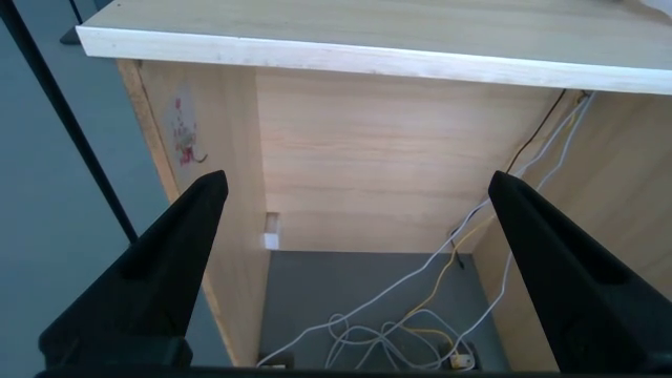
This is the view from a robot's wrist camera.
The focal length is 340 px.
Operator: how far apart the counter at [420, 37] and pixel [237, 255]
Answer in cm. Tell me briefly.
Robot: The vector from the counter at [420, 37] to pixel [237, 255] has a length of 50.9 cm.
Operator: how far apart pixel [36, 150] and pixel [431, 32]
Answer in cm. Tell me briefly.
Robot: The vector from pixel [36, 150] to pixel [431, 32] has a length of 163.6 cm.
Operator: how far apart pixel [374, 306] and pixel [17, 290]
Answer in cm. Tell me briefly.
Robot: The vector from pixel [374, 306] to pixel [17, 290] has a length of 107.3 cm.
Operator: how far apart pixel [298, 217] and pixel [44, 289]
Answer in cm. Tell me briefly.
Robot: The vector from pixel [298, 217] to pixel [44, 289] has a length of 78.7 cm.
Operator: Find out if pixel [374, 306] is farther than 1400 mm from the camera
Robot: No
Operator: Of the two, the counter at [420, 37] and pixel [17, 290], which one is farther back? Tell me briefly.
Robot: Comparing the counter at [420, 37] with pixel [17, 290], the object at greater depth is pixel [17, 290].
